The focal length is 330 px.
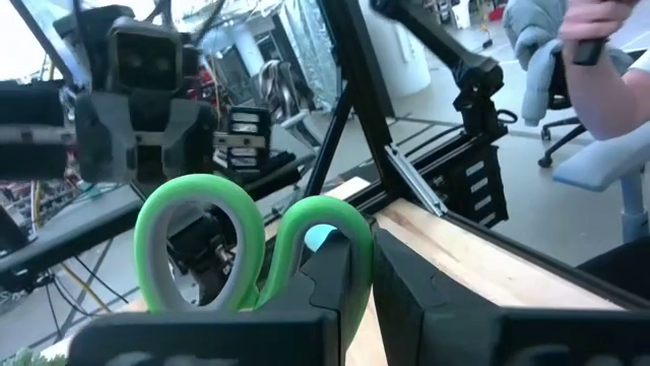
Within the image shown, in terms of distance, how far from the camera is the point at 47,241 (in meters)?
0.735

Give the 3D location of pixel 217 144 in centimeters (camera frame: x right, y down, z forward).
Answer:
(-8.8, -3.3, 26.3)

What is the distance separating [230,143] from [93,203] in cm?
84.8

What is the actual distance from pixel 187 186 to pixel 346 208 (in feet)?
0.161

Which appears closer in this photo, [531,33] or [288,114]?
[531,33]

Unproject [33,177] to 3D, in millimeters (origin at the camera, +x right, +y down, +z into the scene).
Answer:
(-197, -6, 217)

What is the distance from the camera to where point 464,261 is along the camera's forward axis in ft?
1.389

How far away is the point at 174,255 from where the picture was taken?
0.483 m

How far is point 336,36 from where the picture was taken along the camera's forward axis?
19.68 inches

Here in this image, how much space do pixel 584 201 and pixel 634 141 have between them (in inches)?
45.44

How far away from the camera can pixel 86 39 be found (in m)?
0.265

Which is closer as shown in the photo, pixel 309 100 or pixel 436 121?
pixel 309 100

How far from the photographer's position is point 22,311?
269.8 centimetres

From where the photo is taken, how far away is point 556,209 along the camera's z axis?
162.3 centimetres

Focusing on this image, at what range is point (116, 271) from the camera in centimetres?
276.6

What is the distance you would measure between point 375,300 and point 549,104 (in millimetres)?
2196

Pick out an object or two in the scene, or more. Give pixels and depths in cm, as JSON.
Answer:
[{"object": "scissors", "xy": [254, 249], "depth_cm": 10.3}]

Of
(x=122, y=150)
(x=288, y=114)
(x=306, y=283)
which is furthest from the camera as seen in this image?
(x=288, y=114)
